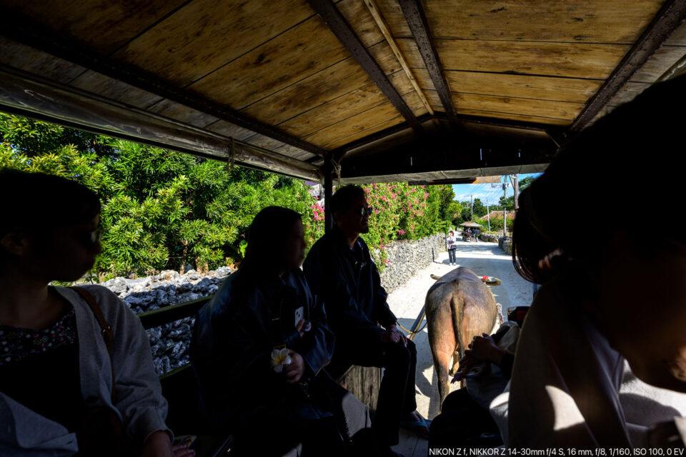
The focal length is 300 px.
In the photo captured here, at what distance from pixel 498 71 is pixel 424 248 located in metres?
13.8

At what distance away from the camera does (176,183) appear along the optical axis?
24.7 ft

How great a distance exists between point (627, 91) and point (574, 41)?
79 cm

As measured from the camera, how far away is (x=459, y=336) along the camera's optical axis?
3961mm

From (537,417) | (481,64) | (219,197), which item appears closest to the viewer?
(537,417)

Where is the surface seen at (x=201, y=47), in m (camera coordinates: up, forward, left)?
(0.94, 1.57, 0.73)

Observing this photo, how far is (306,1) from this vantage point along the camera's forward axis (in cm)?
144

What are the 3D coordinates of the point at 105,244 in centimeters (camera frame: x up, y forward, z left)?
(-34, 634, 499)

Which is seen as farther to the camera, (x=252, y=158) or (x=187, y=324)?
(x=187, y=324)

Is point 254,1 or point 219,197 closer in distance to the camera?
point 254,1

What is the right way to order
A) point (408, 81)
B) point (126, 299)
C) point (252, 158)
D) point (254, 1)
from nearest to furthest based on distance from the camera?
point (254, 1) → point (408, 81) → point (252, 158) → point (126, 299)

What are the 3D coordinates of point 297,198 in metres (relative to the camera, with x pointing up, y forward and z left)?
(0.99, 9.88, 1.49)

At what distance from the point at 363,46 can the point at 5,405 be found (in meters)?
2.22

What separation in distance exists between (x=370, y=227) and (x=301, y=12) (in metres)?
8.33

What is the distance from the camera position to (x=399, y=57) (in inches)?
79.8

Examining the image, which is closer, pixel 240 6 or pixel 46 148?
pixel 240 6

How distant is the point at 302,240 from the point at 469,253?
2087 cm

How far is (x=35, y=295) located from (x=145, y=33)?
1208 mm

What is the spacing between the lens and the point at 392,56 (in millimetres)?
2027

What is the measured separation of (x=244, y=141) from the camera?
9.20ft

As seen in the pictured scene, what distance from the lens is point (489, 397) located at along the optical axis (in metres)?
1.38

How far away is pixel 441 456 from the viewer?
1.25 m

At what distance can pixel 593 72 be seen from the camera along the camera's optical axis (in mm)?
1792
